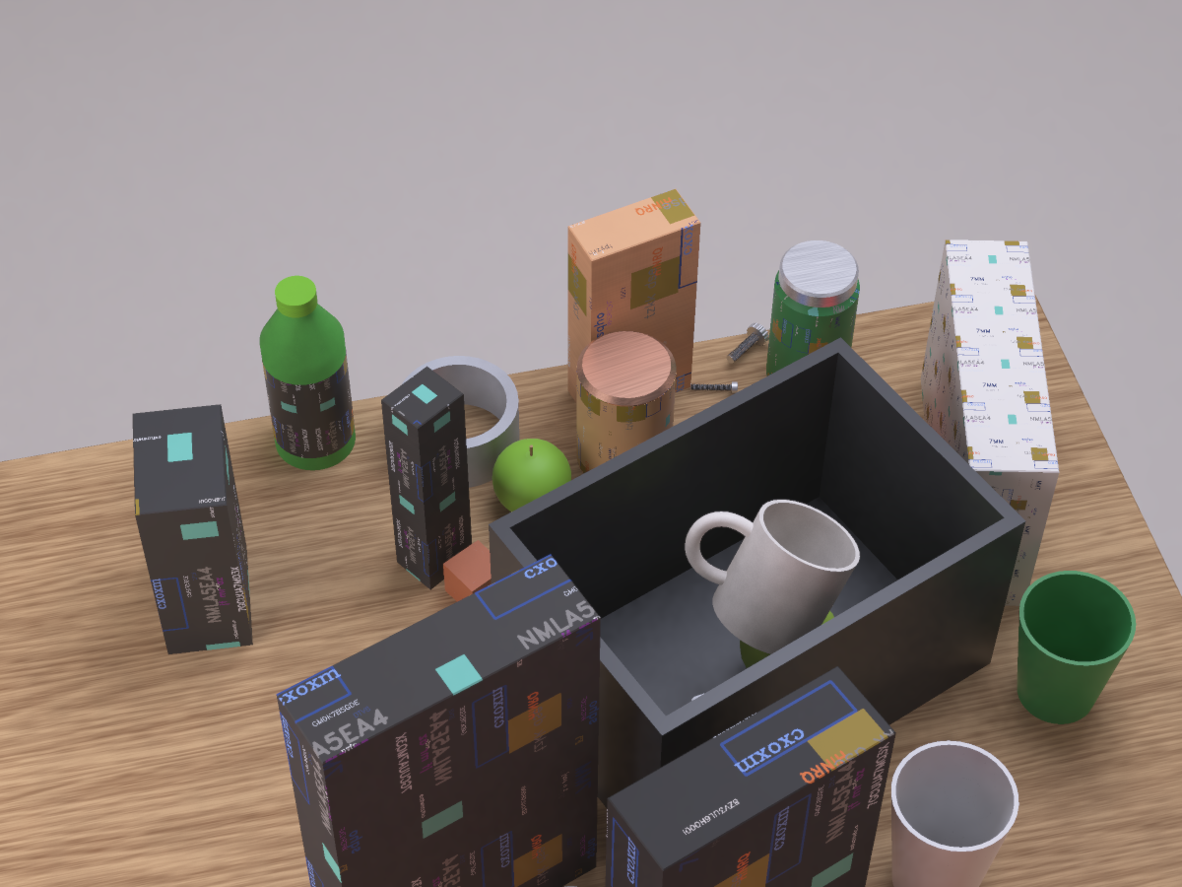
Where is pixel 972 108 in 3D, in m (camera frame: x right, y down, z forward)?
(0.501, -0.439, 3.041)

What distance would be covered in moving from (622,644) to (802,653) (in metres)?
0.234

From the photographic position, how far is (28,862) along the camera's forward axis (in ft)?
5.177

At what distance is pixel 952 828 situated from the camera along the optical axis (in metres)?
1.572

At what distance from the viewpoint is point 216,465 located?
1.584m

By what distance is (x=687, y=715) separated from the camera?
1.456 m

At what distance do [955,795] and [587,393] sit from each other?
402 mm

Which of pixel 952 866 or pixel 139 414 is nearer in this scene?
pixel 952 866

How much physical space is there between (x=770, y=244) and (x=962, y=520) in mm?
1310

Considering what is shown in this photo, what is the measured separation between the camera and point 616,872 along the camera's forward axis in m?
1.415

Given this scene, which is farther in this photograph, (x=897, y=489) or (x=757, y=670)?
(x=897, y=489)

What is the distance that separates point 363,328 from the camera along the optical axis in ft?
9.146

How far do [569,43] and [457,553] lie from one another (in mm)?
1527

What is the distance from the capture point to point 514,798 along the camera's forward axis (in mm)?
1443

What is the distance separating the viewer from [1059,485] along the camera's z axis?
1.792 meters

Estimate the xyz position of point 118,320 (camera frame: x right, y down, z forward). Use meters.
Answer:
(-0.569, -0.148, 2.793)

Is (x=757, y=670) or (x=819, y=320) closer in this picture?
(x=757, y=670)
